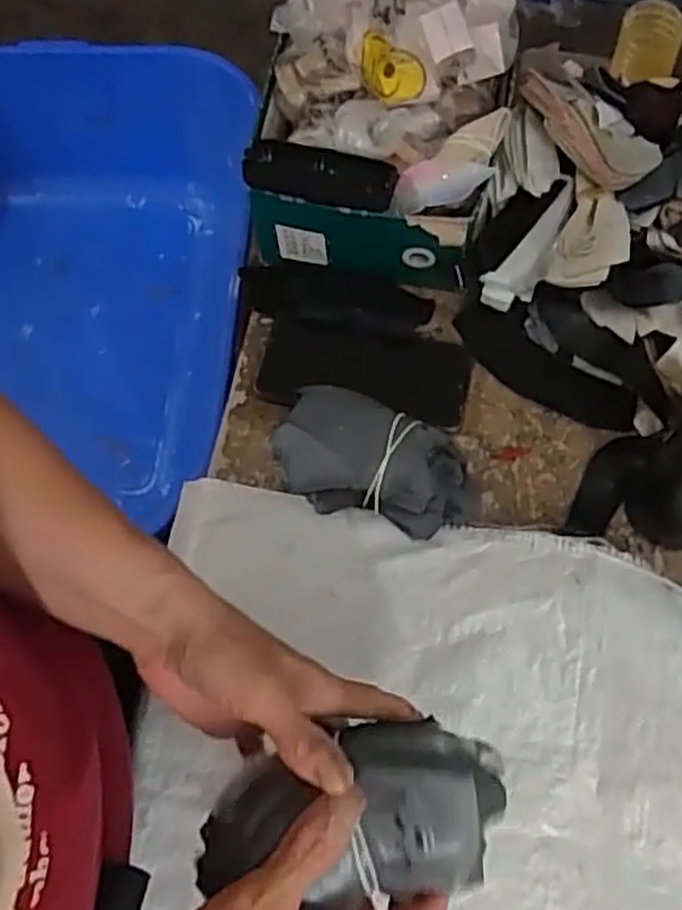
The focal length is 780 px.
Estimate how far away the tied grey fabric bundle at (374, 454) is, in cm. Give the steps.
Endpoints: (276, 426), (476, 515)
Actual span ≈ 15.5 cm
Apparent span = sqrt((476 - 276)^2 + (515 - 426)^2) = 219 px
Distance from the camera = focal length * actual span / apparent span = 780 * 15.5 / 219 = 55.2 cm
